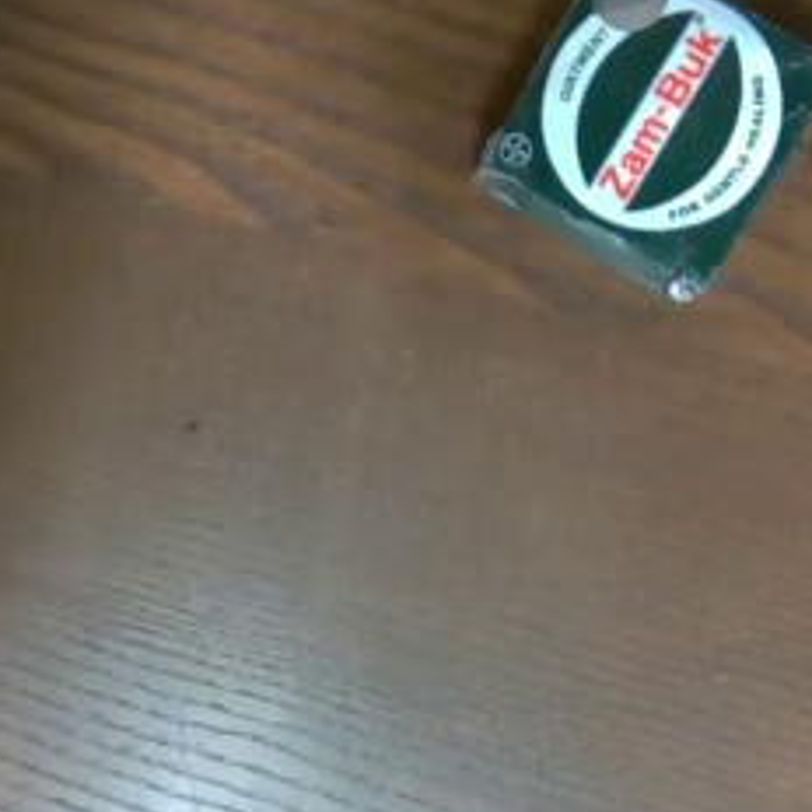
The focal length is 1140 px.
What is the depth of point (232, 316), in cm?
30.1
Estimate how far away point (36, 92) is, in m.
0.298
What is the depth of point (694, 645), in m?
0.302
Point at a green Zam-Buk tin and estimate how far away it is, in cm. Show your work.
Pixel: (673, 96)
Edge pixels: (583, 243), (730, 1)
Size in pixels = sqrt((730 - 583)^2 + (243 - 1)^2) = 283 px
True size: about 6.3 cm
Distance = focal length * true size / size in pixels = 1140 * 6.3 / 283 = 25.4 cm
